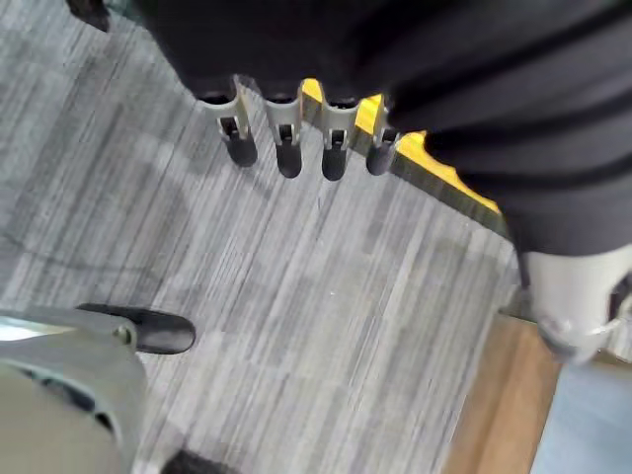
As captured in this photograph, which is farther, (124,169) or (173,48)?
(124,169)

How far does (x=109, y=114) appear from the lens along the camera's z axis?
0.513 m

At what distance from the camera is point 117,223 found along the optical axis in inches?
20.71

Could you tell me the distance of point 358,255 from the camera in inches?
26.31

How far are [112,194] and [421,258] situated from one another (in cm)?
62.4

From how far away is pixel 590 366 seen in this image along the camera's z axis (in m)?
0.574

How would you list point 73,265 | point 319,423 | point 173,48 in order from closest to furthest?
point 173,48
point 73,265
point 319,423

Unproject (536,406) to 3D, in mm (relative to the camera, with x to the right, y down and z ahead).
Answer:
(443, 310, 633)

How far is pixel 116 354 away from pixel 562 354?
1.264 ft

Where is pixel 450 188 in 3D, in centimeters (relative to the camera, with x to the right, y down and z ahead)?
(30.3, -15.8, 72.2)

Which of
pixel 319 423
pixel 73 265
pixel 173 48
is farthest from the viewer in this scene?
pixel 319 423

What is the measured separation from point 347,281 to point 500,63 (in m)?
0.609

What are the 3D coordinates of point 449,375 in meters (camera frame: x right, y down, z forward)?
(0.320, 0.300, 0.770)

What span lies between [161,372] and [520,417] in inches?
28.82

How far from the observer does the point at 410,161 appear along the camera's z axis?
0.683 m

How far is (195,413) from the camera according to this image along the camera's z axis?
0.587 metres

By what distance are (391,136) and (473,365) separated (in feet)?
2.649

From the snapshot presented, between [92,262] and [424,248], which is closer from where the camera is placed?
[92,262]

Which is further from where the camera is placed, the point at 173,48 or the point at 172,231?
the point at 172,231

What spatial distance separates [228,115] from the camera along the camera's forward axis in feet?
0.415

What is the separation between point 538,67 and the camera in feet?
0.209

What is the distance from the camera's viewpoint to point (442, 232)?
28.55 inches

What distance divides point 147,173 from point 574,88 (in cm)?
59.7
